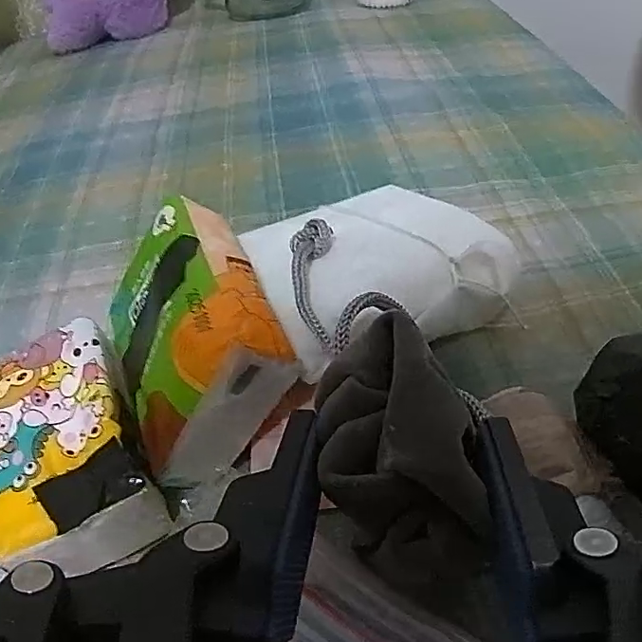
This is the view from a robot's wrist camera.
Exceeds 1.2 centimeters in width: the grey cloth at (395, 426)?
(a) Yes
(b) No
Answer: a
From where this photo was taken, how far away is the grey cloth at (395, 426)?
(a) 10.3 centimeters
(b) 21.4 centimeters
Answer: a
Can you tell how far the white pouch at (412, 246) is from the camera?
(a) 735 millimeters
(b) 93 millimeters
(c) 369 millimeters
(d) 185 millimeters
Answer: d
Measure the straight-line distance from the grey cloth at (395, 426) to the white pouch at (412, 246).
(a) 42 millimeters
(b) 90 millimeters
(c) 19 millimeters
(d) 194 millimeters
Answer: b
